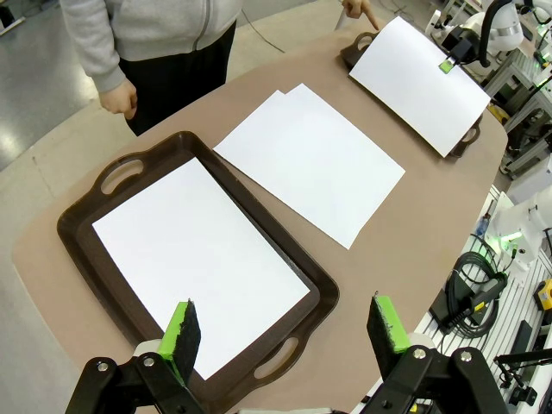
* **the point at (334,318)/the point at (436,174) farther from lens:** the point at (436,174)
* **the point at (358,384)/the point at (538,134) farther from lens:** the point at (538,134)
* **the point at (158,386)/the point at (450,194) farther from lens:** the point at (450,194)
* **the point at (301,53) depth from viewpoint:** 0.697 m
